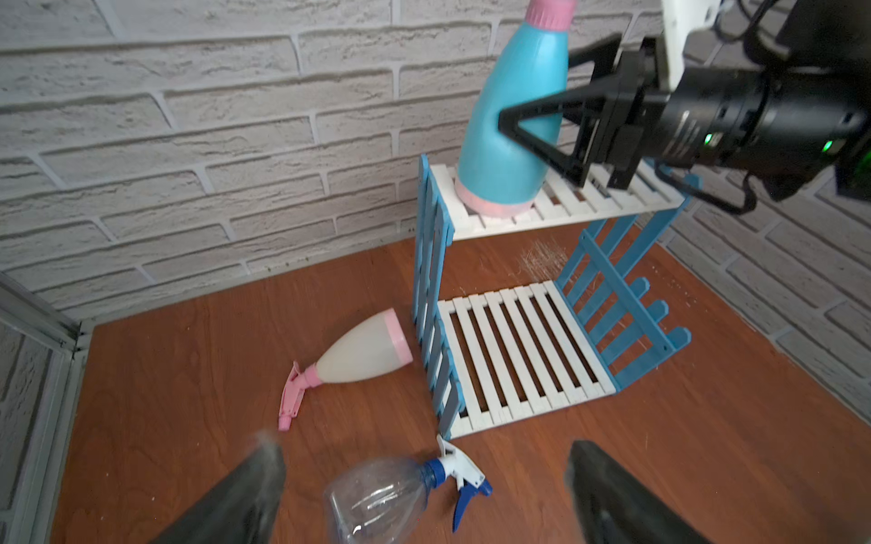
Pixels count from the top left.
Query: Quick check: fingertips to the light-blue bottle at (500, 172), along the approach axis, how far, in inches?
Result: Still 8.4 in.
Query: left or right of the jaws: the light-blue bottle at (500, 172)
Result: Right!
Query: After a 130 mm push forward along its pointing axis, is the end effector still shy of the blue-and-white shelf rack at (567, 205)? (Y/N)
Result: Y.
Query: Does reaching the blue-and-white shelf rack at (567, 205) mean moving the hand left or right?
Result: Easy: right.
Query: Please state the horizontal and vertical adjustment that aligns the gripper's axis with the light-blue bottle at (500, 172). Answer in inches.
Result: Move the gripper 2.4 in to the right and 1.8 in up.
